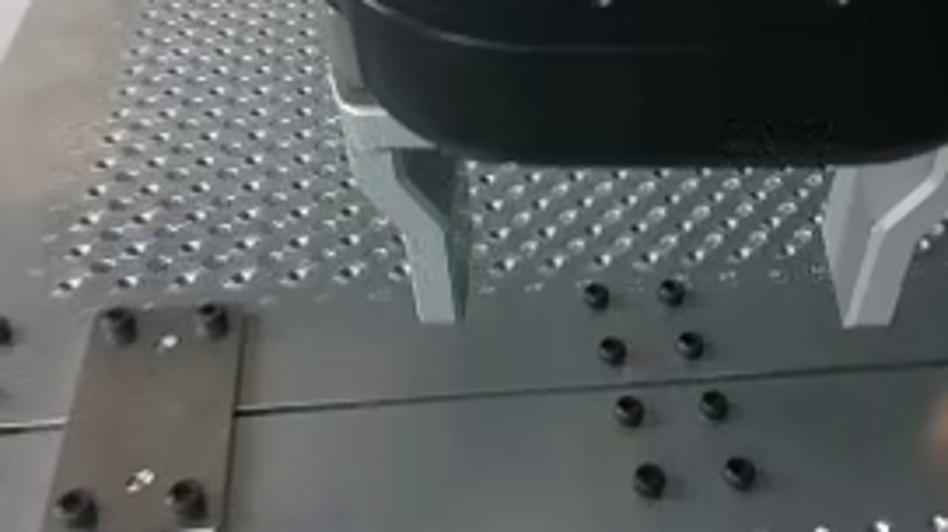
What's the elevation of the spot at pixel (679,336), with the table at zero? 0.0 inches.
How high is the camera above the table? 10.5 inches.
